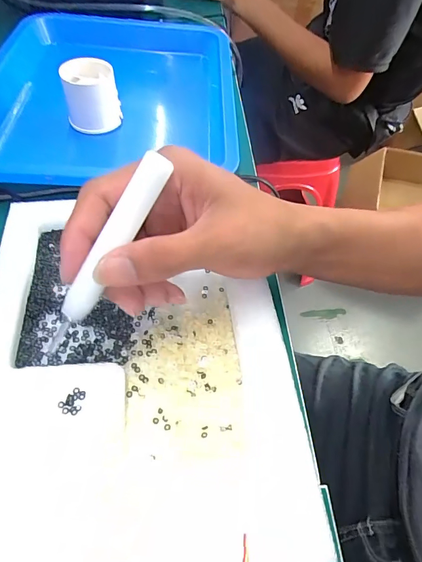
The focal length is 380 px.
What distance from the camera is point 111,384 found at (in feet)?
0.73

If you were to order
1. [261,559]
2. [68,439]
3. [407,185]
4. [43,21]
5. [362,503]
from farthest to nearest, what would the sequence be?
[407,185], [43,21], [362,503], [68,439], [261,559]

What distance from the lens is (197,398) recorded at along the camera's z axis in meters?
0.23

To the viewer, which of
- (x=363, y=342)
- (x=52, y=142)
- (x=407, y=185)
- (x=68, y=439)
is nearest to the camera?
(x=68, y=439)

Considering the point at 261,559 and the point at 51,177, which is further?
the point at 51,177

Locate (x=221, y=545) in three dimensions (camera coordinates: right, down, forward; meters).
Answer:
(0.005, 0.125, 0.180)

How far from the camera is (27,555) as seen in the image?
0.17 metres

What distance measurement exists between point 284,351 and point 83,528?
140 mm

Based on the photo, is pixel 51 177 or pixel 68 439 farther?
pixel 51 177

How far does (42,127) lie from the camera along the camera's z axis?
0.64 metres

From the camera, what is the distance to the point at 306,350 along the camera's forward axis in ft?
3.68

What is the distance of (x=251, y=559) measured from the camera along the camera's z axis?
17.6cm

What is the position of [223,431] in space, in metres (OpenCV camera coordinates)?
(0.007, 0.087, 0.219)

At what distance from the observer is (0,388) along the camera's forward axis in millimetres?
211

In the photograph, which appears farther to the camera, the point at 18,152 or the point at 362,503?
the point at 18,152

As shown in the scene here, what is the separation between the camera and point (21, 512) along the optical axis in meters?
0.18

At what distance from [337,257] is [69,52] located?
0.48 metres

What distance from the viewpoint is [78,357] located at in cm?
24.1

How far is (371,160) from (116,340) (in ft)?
4.42

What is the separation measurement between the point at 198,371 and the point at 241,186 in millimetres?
115

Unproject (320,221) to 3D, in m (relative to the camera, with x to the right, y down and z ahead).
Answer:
(0.070, -0.038, 0.244)

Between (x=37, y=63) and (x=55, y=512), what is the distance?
22.38 inches

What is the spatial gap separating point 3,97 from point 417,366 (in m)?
1.23
